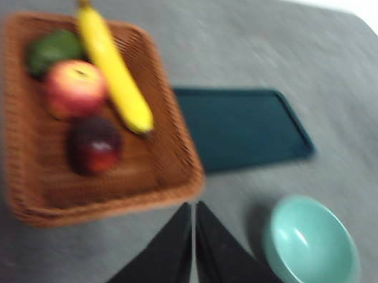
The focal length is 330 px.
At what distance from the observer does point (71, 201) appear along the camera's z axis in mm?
362

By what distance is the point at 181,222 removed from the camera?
4.08 inches

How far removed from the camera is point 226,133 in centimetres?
52.1

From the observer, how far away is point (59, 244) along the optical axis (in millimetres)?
340

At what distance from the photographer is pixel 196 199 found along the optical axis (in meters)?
0.433

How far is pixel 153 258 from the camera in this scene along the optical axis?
0.084 meters

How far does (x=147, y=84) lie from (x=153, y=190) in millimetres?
152

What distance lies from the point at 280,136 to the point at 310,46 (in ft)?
1.225

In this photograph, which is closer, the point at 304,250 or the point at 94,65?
the point at 94,65

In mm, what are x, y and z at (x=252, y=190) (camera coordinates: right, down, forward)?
(93, 71, 480)

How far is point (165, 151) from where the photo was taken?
0.411 metres

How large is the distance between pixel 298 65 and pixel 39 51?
55.6 centimetres

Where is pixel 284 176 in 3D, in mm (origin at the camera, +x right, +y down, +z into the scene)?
(152, 57, 520)

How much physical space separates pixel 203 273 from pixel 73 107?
316 millimetres

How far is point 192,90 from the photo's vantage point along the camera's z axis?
545 mm

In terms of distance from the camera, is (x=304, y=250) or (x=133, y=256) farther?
(x=304, y=250)

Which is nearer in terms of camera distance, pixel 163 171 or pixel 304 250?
pixel 163 171

